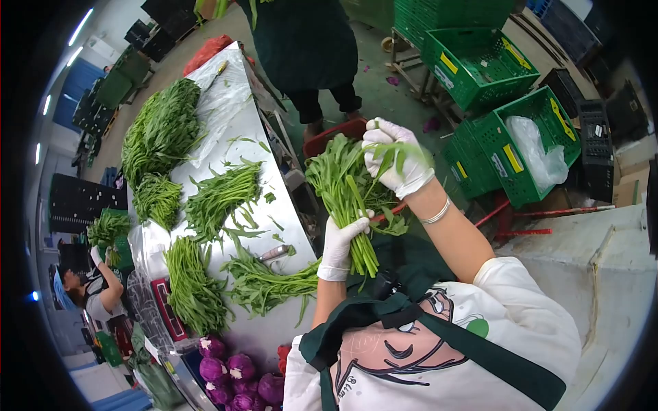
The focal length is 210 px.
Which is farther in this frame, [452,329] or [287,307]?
[287,307]

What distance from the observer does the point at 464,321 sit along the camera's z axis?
191 mm

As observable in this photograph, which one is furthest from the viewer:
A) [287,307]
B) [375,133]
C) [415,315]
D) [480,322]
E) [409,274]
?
[287,307]

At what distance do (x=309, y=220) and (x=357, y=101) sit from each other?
0.937m

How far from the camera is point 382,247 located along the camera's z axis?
577 millimetres

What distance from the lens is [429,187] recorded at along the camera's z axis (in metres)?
0.264

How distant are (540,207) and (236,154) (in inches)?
69.59

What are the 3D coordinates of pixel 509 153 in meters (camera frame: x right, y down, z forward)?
(0.653, -0.218, 0.619)

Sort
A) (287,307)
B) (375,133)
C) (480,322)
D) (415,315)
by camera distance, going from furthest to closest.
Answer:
(287,307), (375,133), (415,315), (480,322)

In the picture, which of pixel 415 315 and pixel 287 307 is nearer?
pixel 415 315

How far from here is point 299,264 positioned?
23.61 inches

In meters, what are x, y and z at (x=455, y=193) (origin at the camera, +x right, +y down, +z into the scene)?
(0.731, -0.103, 1.253)

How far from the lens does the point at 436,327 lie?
0.677 feet

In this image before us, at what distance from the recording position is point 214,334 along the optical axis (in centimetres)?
62.9

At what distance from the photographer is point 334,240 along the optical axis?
1.151 ft

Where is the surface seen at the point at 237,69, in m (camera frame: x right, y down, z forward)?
(-0.491, -0.645, 0.722)

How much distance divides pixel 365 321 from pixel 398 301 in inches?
4.05

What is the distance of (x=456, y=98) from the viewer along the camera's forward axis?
798 mm

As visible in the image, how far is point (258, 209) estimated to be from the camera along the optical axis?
2.057 ft

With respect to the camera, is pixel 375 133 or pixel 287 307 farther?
pixel 287 307

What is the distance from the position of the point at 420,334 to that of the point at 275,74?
0.935 metres

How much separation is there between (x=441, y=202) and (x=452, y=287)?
144 mm

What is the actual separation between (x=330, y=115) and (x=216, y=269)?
1304 mm
